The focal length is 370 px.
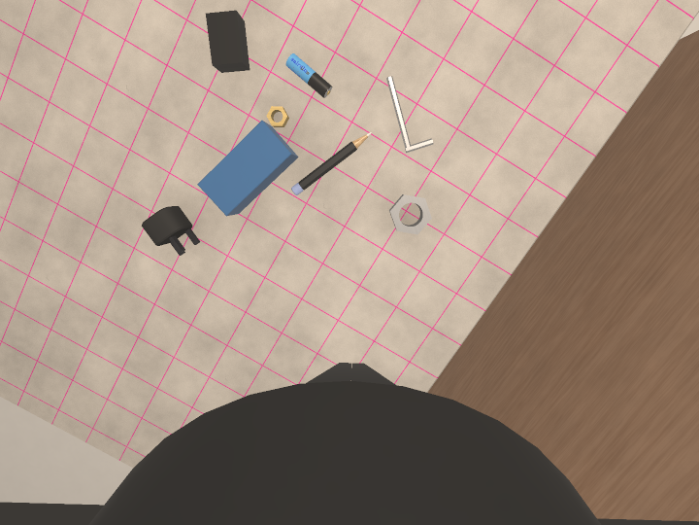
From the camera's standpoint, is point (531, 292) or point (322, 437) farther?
point (531, 292)

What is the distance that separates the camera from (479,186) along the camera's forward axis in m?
0.396

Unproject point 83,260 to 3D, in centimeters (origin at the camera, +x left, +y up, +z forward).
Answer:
(31.6, 0.3, 43.6)

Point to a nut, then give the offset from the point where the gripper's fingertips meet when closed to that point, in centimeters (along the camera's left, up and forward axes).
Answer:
(421, 219), offset (-7.5, 7.9, 27.1)

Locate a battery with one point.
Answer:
(309, 75)

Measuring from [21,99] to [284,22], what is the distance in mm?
302

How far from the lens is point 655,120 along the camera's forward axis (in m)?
0.679

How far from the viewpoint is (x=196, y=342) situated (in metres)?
0.449

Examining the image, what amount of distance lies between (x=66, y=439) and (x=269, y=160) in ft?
5.514

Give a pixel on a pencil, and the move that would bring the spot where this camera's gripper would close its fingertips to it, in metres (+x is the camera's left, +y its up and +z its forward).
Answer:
(328, 165), offset (0.023, 0.136, 0.275)

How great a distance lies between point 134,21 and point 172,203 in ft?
0.616

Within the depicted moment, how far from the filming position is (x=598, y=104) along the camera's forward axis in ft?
1.230

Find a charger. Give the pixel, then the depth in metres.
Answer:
[169, 227], 0.384 metres

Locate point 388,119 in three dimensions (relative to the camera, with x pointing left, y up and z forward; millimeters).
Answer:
(-41, 151, 388)

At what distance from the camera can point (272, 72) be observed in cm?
38.5

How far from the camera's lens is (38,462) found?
146.4 cm

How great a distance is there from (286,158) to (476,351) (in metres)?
0.646

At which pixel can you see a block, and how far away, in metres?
(248, 169), 0.368 metres

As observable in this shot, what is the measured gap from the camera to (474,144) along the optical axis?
388 mm

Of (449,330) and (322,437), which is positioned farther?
(449,330)

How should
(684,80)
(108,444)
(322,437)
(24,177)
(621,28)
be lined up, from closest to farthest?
(322,437)
(621,28)
(24,177)
(108,444)
(684,80)

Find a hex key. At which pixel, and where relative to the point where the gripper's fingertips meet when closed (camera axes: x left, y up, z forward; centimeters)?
(402, 121), offset (-5.4, 18.0, 26.6)

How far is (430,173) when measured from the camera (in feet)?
1.301
